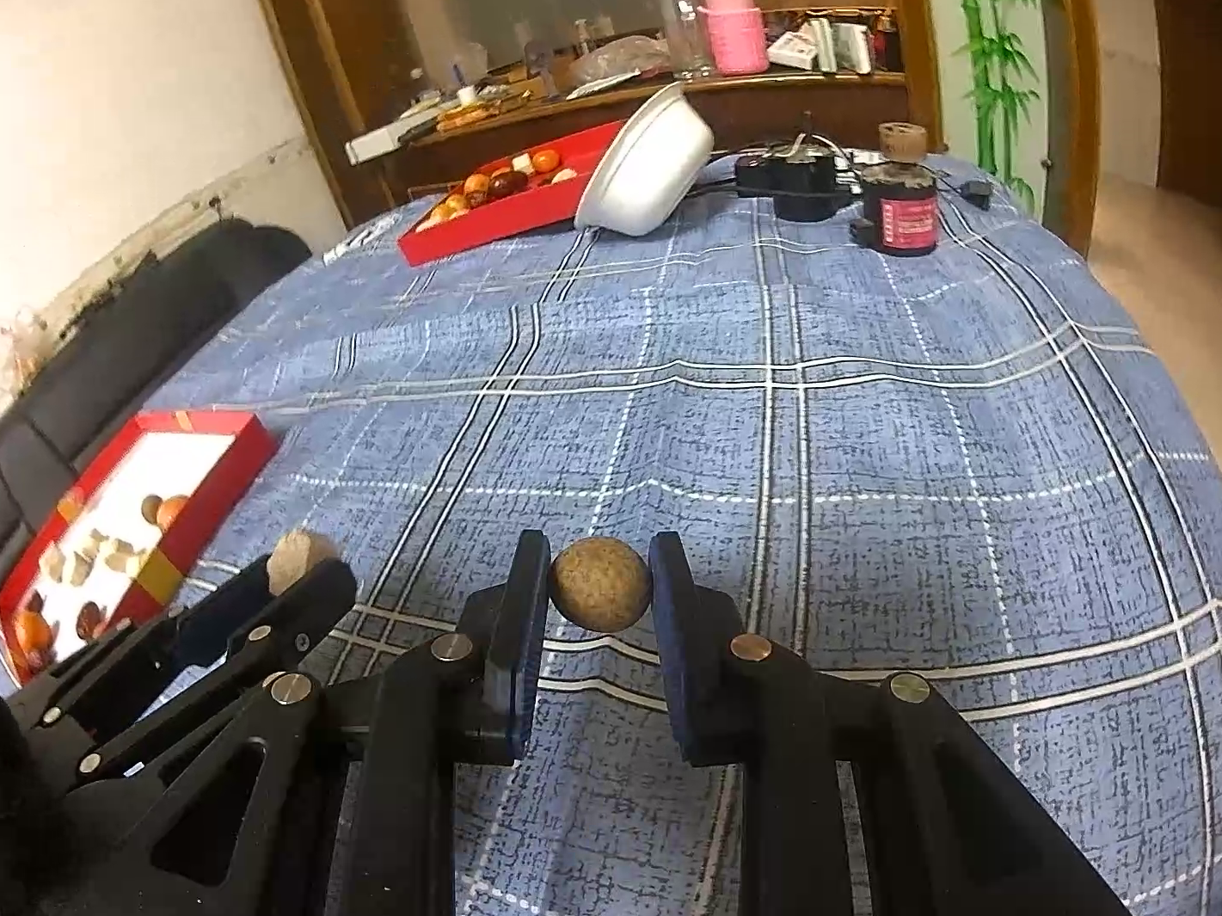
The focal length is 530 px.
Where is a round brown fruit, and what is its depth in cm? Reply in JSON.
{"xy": [599, 585], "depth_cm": 10.2}
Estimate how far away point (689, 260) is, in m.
0.359
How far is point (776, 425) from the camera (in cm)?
21.7
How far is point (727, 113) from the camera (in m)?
0.647
